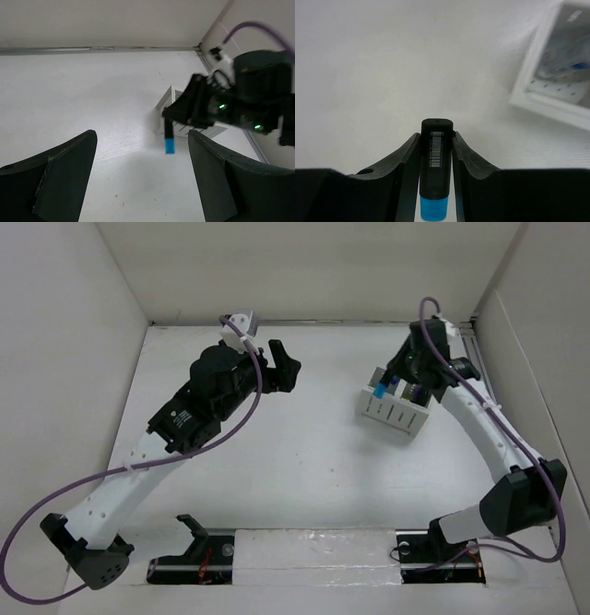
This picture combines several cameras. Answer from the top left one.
The blue cap seen at x=170, y=147 is at a depth of 38 centimeters.
With the gripper as reference, the blue cap seen at x=170, y=147 sits to the right.
